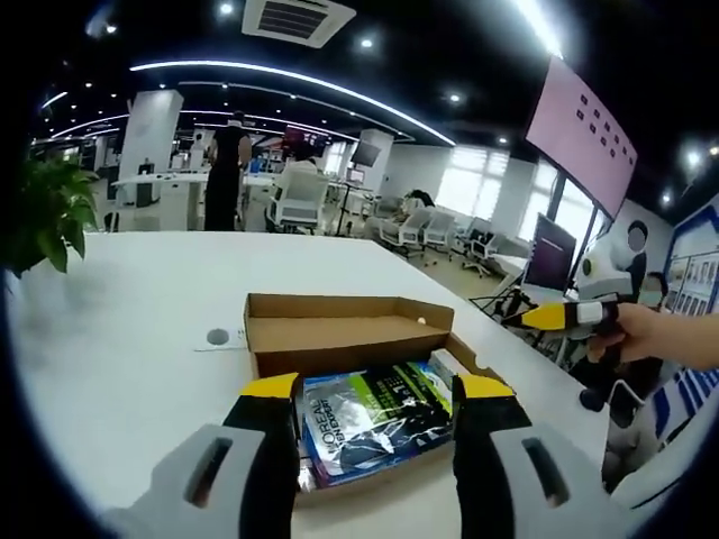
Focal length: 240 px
depth at the spot at pixel (x=421, y=442)	192 millimetres
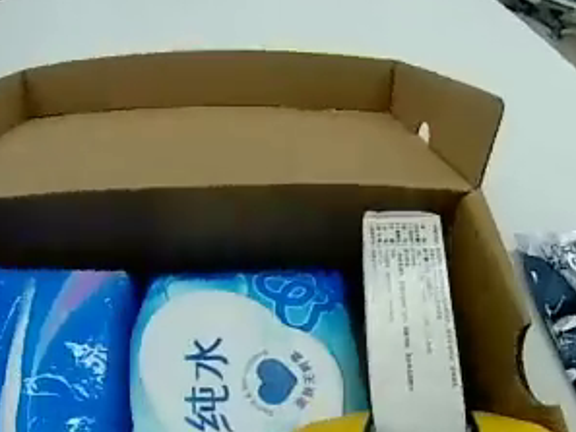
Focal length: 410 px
depth at the spot at pixel (x=462, y=140)	167 millimetres
